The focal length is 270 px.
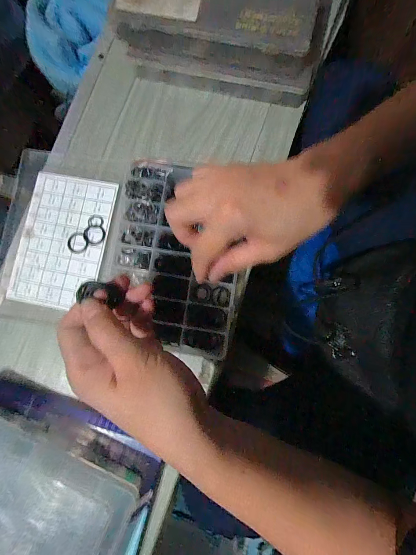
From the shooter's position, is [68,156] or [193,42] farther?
[68,156]

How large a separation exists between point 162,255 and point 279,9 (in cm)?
27.1

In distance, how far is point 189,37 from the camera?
27.9 centimetres

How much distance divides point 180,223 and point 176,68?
214 mm

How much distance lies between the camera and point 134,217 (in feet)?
0.92

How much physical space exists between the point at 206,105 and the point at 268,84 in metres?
0.07

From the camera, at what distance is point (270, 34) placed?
0.27 meters

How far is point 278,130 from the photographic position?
320 mm

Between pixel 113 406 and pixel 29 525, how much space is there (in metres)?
0.17

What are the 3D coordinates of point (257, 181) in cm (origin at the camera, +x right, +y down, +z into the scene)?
(3.4, -6.5, 18.5)

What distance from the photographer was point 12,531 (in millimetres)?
224

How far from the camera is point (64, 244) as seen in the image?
1.016 feet

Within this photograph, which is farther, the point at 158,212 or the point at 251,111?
the point at 251,111

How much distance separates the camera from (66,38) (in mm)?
542

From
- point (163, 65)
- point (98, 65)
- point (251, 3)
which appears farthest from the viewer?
point (98, 65)

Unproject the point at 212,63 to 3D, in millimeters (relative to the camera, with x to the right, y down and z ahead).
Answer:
(4, -229, 294)

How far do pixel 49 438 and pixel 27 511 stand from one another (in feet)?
0.17

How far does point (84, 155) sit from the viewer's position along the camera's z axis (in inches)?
12.54

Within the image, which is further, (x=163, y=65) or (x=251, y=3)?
(x=163, y=65)

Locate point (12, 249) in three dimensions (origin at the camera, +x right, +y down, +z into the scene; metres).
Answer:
(-0.223, -0.032, 0.314)

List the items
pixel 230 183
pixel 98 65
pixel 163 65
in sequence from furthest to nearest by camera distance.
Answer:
pixel 98 65
pixel 163 65
pixel 230 183

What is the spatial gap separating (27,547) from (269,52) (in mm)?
493

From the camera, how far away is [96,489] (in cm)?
24.1
